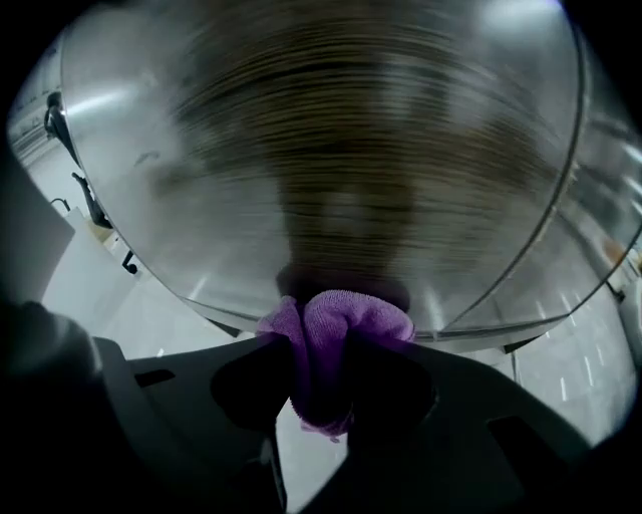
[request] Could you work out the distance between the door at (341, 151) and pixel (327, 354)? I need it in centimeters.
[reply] 10.2 centimeters
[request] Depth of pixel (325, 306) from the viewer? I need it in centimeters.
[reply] 9.0 centimeters
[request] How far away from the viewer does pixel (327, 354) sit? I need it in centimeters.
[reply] 8.5 centimeters
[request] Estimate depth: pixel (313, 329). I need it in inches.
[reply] 3.4 inches
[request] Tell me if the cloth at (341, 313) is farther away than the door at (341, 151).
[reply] yes
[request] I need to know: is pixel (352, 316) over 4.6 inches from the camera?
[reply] no
